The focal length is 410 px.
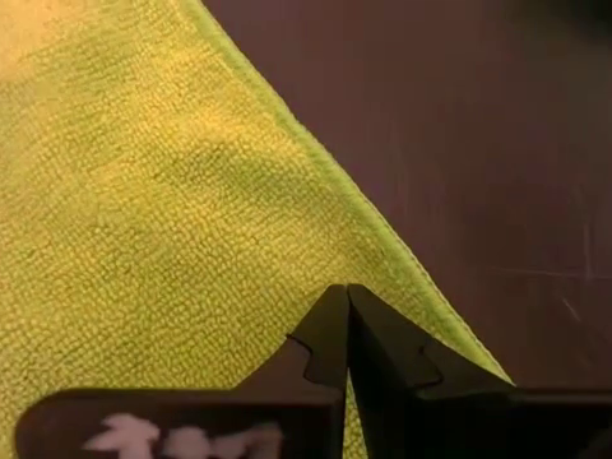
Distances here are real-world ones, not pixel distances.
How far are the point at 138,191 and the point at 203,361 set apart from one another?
5.0 centimetres

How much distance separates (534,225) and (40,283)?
0.13 metres

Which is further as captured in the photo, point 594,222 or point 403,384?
point 594,222

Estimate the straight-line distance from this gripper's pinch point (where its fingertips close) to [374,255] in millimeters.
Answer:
15

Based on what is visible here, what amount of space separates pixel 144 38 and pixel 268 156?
0.06 meters

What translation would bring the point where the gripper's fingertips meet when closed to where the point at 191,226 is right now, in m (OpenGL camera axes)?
(-0.041, 0.020, -0.003)

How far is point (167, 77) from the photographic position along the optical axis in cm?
12.4

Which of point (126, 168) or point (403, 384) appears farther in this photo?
point (126, 168)

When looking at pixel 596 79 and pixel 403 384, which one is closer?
pixel 403 384

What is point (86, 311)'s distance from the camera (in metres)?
0.11

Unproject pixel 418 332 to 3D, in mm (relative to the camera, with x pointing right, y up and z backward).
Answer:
(21, -19, -77)

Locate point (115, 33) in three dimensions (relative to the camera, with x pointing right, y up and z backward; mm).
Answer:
(-58, 59, -124)

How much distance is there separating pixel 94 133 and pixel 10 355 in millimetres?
64

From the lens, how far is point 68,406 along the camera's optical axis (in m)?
0.03

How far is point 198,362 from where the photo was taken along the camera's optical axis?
107mm

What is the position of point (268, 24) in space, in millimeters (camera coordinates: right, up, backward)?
(-11, 60, -121)

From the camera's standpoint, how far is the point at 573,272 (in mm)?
106

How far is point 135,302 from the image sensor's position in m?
0.11

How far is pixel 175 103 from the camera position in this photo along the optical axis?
12.2 cm

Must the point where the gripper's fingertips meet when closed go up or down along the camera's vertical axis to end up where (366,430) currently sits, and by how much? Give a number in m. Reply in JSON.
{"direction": "down", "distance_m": 0.021}

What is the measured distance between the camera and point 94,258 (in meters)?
0.11

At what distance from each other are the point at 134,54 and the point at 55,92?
26 mm

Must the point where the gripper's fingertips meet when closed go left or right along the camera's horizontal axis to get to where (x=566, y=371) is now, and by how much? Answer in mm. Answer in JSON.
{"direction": "right", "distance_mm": 55}

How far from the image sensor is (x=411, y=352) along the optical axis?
2.68 inches
